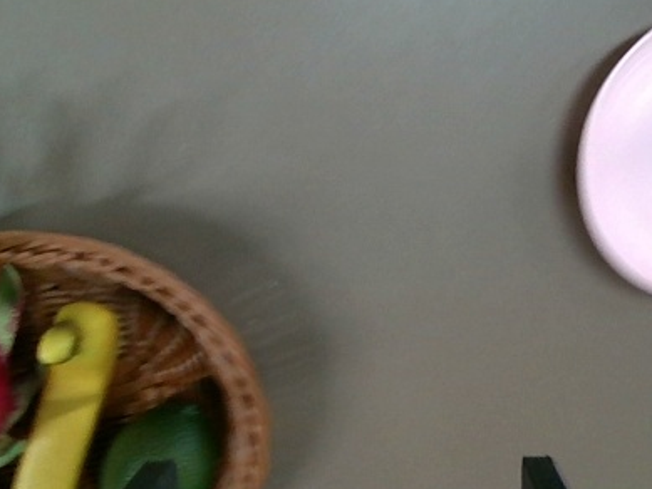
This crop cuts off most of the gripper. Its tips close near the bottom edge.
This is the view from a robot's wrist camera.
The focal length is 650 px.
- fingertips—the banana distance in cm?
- 21.5 cm.
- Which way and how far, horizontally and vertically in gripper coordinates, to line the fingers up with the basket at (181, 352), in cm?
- 12.1 cm to the left and 4.1 cm down.
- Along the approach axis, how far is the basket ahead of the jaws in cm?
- 24.7 cm.
